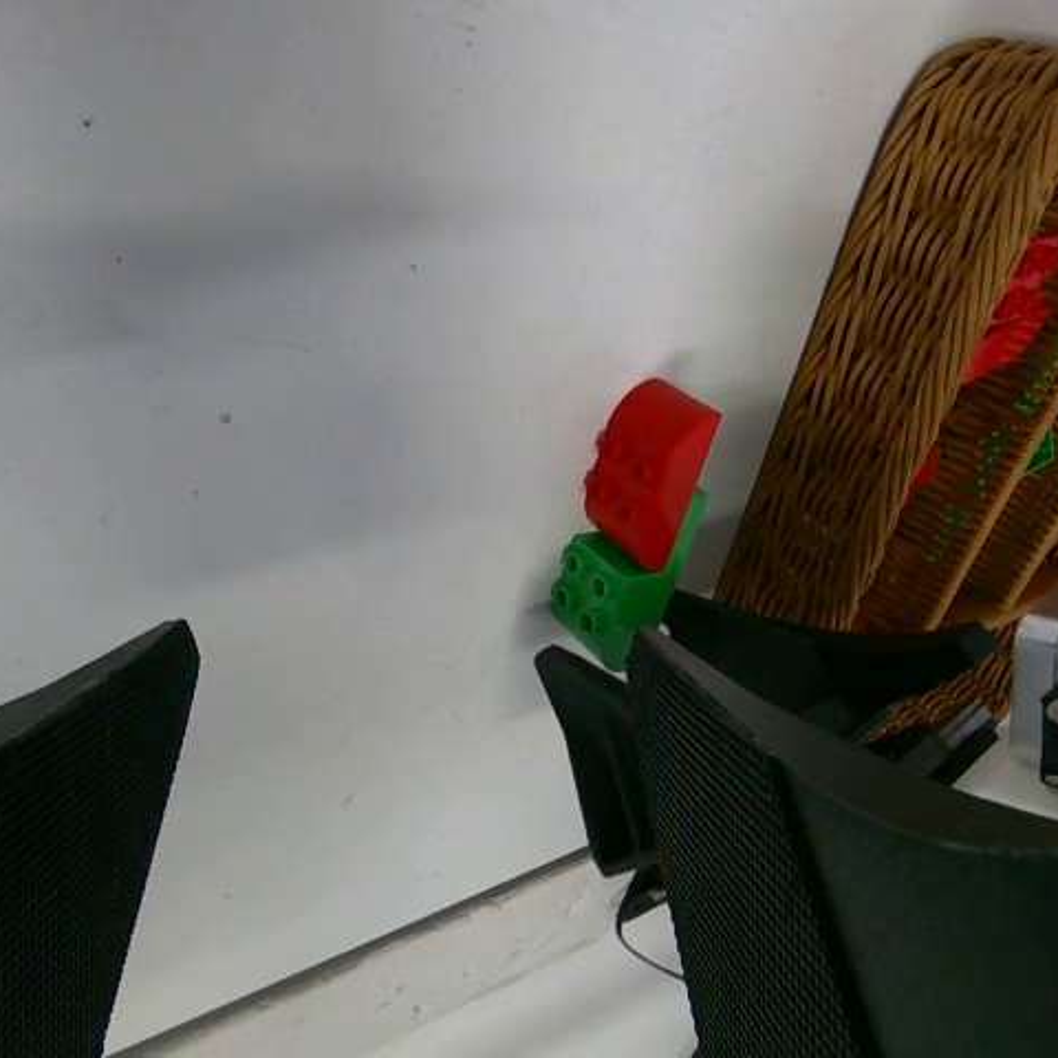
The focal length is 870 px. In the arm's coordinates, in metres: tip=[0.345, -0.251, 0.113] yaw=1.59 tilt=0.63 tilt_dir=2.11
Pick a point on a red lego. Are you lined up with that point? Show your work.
Red lego: pixel (653, 446)
Going straight down, the gripper lands at: (208, 414)
Error right in the image: about 0.139 m
Error up in the image: about -0.037 m
Image right, in the arm's axes = (cos(yaw), sin(yaw)) = (cos(1.59), sin(1.59)) = (-0.019, 1.000)
Image up, in the arm's axes = (-sin(yaw), cos(yaw)) = (-1.000, -0.019)
Move = error right * image right + error up * image up = 0.139 * (-0.019, 1.000) + (-0.037) * (-1.000, -0.019) = (0.034, 0.140) m
New position = tip + move = (0.345, -0.251) + (0.034, 0.140) = (0.379, -0.111) m
Length of the move = sqrt(0.034^2 + 0.140^2) = 0.144 m
Lined up (within 0.02 m)? 0.144 >= 0.02, so no
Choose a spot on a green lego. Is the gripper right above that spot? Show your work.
Green lego: pixel (609, 596)
Going straight down, the gripper lands at: (208, 414)
Error right in the image: about 0.127 m
Error up in the image: about -0.092 m
Image right, in the arm's axes = (cos(yaw), sin(yaw)) = (cos(1.59), sin(1.59)) = (-0.019, 1.000)
Image up, in the arm's axes = (-sin(yaw), cos(yaw)) = (-1.000, -0.019)
Move = error right * image right + error up * image up = 0.127 * (-0.019, 1.000) + (-0.092) * (-1.000, -0.019) = (0.090, 0.129) m
New position = tip + move = (0.345, -0.251) + (0.090, 0.129) = (0.435, -0.122) m
Length of the move = sqrt(0.090^2 + 0.129^2) = 0.157 m
Lined up (within 0.02 m)? 0.157 >= 0.02, so no
